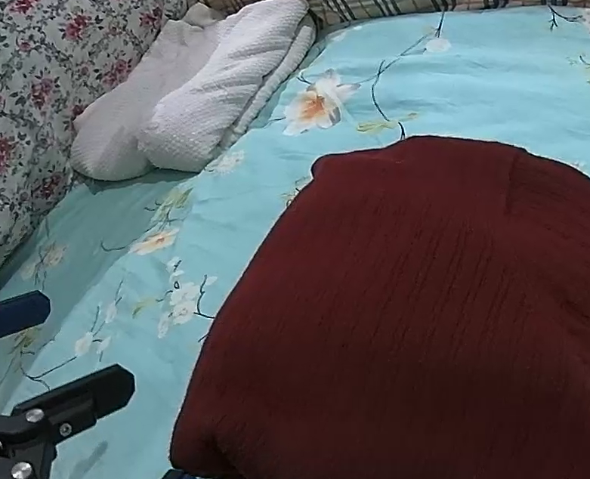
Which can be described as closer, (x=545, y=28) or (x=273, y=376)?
(x=273, y=376)

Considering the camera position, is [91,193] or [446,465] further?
[91,193]

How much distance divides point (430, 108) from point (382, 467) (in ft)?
1.246

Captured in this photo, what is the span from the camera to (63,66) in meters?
0.606

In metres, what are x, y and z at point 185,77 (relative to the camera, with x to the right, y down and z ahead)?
(-0.177, -0.255, 0.683)

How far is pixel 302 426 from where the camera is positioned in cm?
18.9

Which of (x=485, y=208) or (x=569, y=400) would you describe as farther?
(x=485, y=208)

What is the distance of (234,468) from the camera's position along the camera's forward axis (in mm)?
202

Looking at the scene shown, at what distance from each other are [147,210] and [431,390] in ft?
1.552

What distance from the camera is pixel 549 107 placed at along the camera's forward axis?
37.6 cm

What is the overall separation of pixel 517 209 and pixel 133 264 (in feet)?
1.260

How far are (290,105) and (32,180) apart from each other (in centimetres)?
38.8

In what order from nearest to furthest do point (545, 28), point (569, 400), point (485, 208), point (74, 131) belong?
point (569, 400), point (485, 208), point (545, 28), point (74, 131)

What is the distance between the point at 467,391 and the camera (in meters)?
0.172

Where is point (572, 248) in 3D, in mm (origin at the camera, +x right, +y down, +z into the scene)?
(144, 0, 215)

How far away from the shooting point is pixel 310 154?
0.486 m

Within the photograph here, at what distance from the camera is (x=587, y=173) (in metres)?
0.315

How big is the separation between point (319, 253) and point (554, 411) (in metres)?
0.148

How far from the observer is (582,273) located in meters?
0.200

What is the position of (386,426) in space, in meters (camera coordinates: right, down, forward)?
(0.036, 0.076, 0.175)

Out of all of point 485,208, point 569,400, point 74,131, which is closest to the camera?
point 569,400

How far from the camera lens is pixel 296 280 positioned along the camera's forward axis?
0.815 feet

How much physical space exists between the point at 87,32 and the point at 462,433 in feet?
2.428
